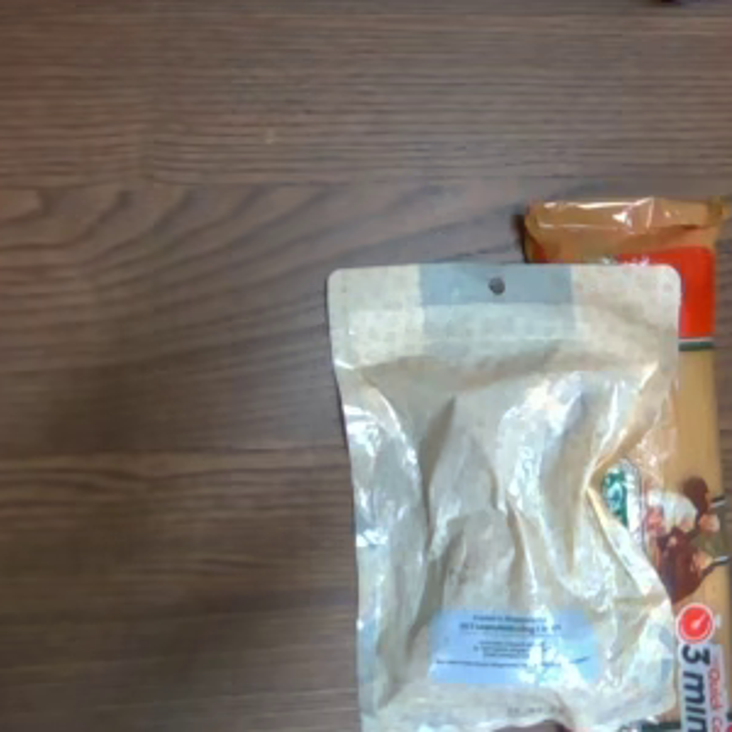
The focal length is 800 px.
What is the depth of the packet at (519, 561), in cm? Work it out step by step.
Real span ≈ 21.9 cm
Opposite edges: (502, 267), (529, 723)
Apparent span = √((529 − 502)² + (723 − 267)²) = 457 px
Distance = focal length × real span ÷ apparent span = 800 × 21.9 ÷ 457 = 38.3 cm
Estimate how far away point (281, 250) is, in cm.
37.8
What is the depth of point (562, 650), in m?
0.35
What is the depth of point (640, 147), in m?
0.40
